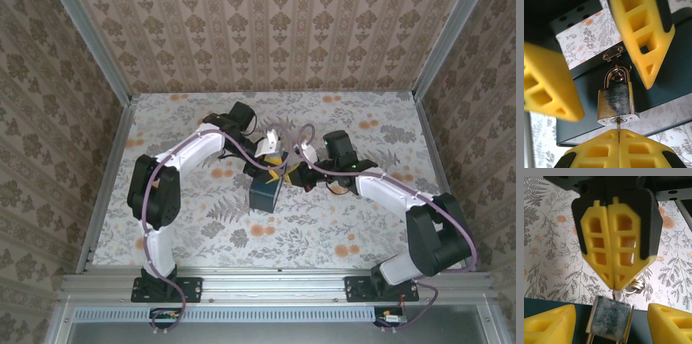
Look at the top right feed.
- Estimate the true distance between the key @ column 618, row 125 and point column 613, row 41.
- 28.4 centimeters.
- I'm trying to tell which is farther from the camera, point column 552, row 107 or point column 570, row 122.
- Point column 570, row 122.
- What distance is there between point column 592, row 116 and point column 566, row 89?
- 3.8 centimeters.
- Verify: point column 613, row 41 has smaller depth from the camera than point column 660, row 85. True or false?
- False.
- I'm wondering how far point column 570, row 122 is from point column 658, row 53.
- 10.0 centimeters.
